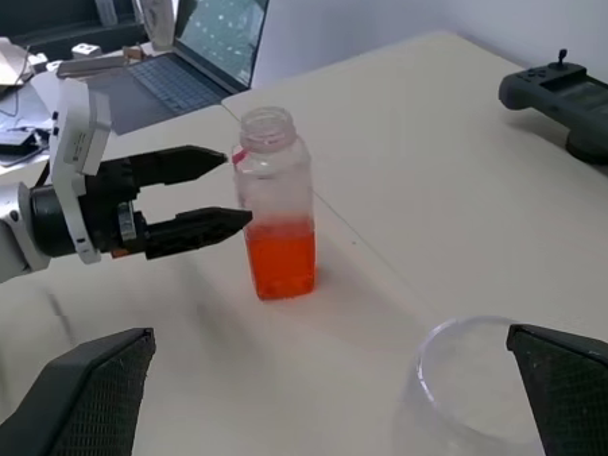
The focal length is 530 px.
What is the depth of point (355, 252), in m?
0.488
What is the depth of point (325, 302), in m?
0.449
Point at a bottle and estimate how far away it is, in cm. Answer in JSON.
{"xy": [272, 158], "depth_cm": 36.1}
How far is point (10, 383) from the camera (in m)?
0.415
